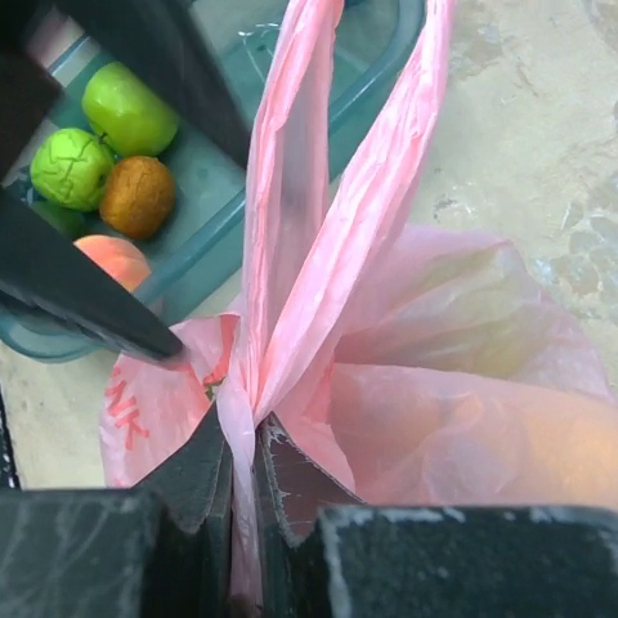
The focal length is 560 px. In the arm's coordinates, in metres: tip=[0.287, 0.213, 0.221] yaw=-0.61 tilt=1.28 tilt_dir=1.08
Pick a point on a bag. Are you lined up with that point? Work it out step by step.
Bag: at (392, 335)
Where the gripper would land if lowered vertically: (372, 504)
Gap right in the image ~ 0.029 m
Gap up in the image ~ 0.068 m
Image right, in the arm's axes = (cos(yaw), sin(yaw)) = (cos(-0.61), sin(-0.61)) = (0.820, -0.573)
Image up, in the arm's axes = (-sin(yaw), cos(yaw)) = (0.573, 0.820)
Move = gap right * image right + gap up * image up = 0.029 * (0.820, -0.573) + 0.068 * (0.573, 0.820) = (0.063, 0.039) m
Target = tip + move = (0.287, 0.213) + (0.063, 0.039) = (0.350, 0.252) m
Length of the move = sqrt(0.063**2 + 0.039**2) = 0.074 m
Lined up (within 0.02 m)? 0.074 >= 0.02, so no
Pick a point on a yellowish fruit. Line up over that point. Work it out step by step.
Yellowish fruit: at (138, 196)
Where the gripper would land if lowered vertically: (372, 504)
Gap right in the image ~ -0.149 m
Gap up in the image ~ 0.225 m
Image right, in the arm's axes = (cos(yaw), sin(yaw)) = (cos(-0.61), sin(-0.61)) = (0.820, -0.573)
Image up, in the arm's axes = (-sin(yaw), cos(yaw)) = (0.573, 0.820)
Move = gap right * image right + gap up * image up = -0.149 * (0.820, -0.573) + 0.225 * (0.573, 0.820) = (0.007, 0.270) m
Target = tip + move = (0.287, 0.213) + (0.007, 0.270) = (0.294, 0.483) m
Length of the move = sqrt(0.007**2 + 0.270**2) = 0.270 m
Lined up before the move (within 0.02 m)? 0.270 >= 0.02, so no
